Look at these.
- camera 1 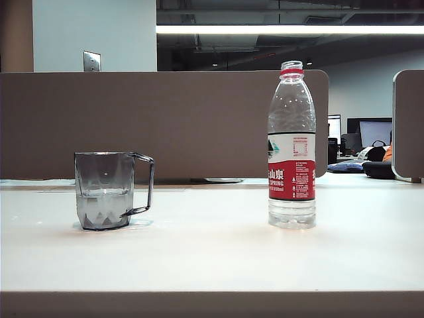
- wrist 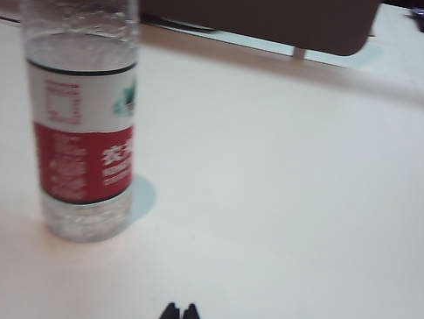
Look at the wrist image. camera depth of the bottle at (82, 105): 228mm
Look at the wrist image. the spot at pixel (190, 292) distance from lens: 262mm
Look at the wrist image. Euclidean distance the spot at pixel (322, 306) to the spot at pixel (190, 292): 90mm
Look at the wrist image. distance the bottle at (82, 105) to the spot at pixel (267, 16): 510mm
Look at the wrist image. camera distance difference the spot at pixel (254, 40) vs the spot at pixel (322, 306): 484mm
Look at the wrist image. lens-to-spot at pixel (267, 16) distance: 664mm
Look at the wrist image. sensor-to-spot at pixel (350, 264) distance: 303mm
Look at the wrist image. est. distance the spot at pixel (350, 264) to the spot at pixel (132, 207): 177mm
